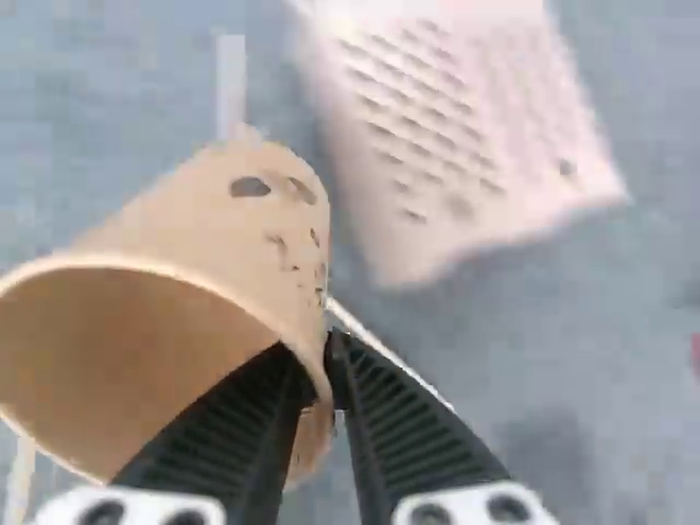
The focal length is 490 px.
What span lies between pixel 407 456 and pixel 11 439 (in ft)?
0.929

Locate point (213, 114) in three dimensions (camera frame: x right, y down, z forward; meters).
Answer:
(-0.092, -0.093, 0.310)

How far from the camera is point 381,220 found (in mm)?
323

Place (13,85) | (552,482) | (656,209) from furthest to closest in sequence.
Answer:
1. (656,209)
2. (552,482)
3. (13,85)

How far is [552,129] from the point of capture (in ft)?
1.142

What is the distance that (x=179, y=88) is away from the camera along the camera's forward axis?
0.307 metres

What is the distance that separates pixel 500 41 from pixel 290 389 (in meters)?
0.320

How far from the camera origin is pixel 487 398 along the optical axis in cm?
32.9

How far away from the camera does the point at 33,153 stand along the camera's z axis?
289 millimetres

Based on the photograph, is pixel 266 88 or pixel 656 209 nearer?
pixel 266 88

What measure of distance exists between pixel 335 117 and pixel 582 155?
0.177 meters

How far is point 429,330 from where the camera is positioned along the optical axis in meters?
0.325

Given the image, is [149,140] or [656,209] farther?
[656,209]

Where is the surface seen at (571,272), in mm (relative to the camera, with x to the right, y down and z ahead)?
(147, 7, 346)

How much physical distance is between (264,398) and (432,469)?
1.48 inches

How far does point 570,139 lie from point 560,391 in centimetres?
17.6

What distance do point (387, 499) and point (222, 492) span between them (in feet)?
0.088

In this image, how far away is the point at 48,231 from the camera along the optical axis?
0.288 metres

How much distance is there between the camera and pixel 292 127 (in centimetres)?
31.8

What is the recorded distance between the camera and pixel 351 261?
1.044 feet

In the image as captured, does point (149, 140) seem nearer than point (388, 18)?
Yes

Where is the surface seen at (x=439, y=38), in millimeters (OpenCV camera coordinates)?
(53, -153, 338)

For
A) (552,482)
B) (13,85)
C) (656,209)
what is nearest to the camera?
(13,85)
